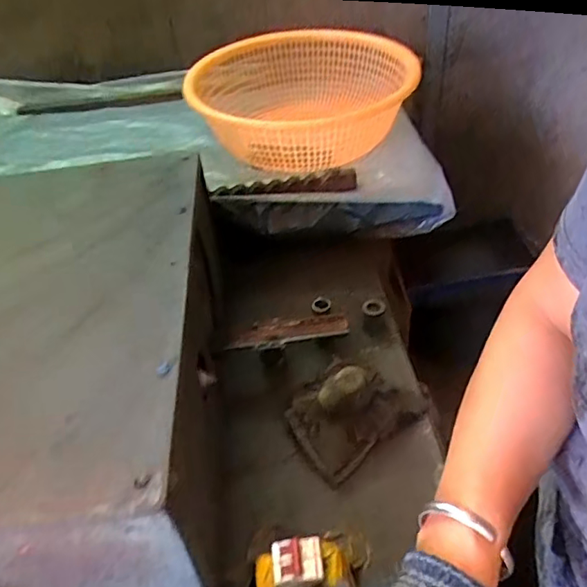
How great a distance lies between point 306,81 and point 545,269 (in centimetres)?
84.2

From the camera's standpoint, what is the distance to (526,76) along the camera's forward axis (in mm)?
1362

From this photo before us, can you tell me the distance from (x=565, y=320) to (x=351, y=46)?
0.855 meters

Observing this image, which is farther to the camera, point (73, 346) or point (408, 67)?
point (408, 67)

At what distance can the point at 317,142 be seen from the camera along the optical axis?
0.831 meters

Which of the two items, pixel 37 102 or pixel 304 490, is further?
pixel 37 102

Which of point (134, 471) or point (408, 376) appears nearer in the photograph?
point (134, 471)

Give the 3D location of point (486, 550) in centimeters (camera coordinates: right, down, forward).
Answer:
(11.2, 14.9, 30.5)

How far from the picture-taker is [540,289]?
1.298ft

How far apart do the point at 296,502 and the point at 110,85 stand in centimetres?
102.8

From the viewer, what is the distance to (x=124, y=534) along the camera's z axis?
0.374 meters

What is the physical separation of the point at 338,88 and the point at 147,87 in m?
0.451

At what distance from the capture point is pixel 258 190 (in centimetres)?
84.9

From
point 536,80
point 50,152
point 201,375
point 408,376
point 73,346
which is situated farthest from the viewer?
point 536,80

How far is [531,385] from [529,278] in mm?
91

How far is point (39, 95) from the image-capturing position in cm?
114.3

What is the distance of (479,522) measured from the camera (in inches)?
12.56

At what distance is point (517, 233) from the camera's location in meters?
1.490

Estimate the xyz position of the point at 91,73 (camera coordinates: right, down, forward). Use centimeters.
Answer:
(-44.4, -48.5, 115.6)

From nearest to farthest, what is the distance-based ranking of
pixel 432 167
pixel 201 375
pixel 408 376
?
pixel 201 375 < pixel 408 376 < pixel 432 167

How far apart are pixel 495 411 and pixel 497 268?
124.1cm

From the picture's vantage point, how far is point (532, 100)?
136.7cm

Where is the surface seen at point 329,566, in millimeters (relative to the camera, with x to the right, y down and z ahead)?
(34, 255, 492)
